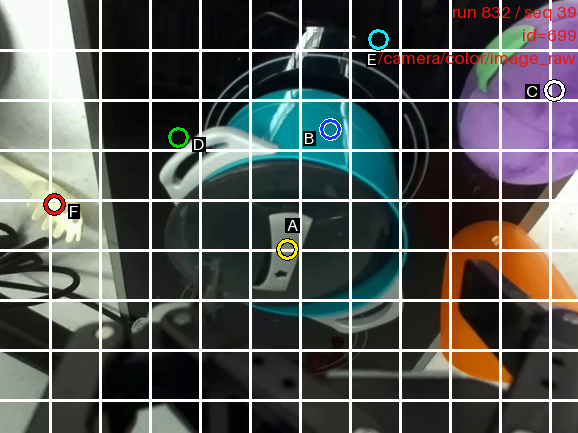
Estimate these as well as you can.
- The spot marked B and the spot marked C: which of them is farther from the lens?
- The spot marked B
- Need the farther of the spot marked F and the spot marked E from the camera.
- The spot marked F
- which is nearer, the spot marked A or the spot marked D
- The spot marked A
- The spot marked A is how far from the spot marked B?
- 61 millimeters
